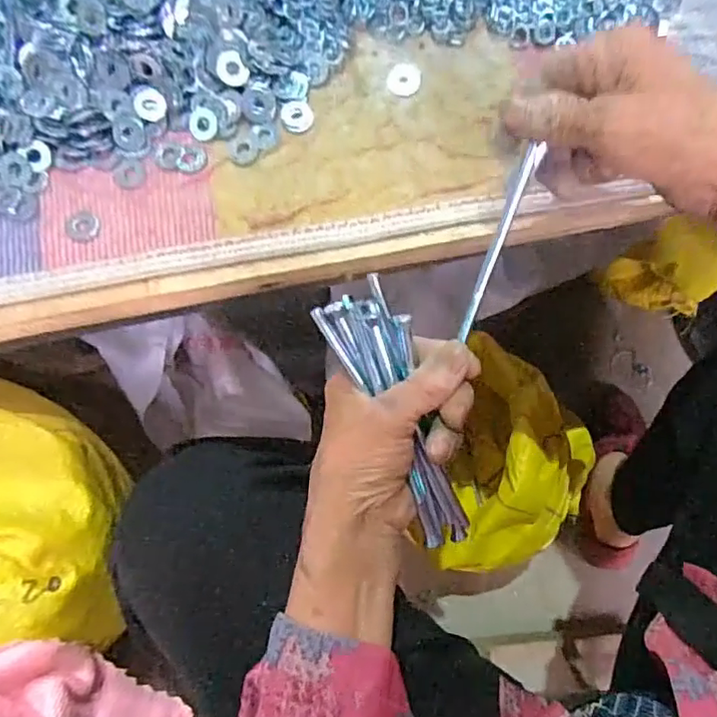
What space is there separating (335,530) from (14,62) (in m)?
0.35

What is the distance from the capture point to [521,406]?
59.7cm

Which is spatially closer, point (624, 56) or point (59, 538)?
point (624, 56)

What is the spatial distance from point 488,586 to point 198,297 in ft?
1.91

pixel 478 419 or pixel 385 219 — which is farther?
pixel 478 419

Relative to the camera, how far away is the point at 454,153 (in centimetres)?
37.3

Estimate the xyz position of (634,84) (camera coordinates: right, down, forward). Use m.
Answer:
(0.123, -0.119, 0.254)

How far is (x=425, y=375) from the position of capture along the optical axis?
31.2 centimetres

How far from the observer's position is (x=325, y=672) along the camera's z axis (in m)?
0.29

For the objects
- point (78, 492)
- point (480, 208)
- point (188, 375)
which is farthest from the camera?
point (188, 375)

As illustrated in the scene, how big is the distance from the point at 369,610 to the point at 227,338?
0.38 meters

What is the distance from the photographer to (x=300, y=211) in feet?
1.23

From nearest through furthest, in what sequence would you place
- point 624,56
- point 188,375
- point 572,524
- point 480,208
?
point 624,56 → point 480,208 → point 188,375 → point 572,524

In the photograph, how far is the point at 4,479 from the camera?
0.46 m

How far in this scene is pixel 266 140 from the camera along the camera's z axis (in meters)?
0.40

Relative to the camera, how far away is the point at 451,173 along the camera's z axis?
369 millimetres

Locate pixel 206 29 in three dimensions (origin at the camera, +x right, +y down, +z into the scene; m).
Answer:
(-0.084, -0.194, 0.400)

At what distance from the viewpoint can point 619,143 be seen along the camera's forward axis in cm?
25.7

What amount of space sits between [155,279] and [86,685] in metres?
0.29

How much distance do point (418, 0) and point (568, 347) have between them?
554mm

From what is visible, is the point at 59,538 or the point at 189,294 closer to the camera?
the point at 189,294

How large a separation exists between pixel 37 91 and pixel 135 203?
0.295ft

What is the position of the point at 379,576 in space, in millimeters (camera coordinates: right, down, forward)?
(14, 121, 313)
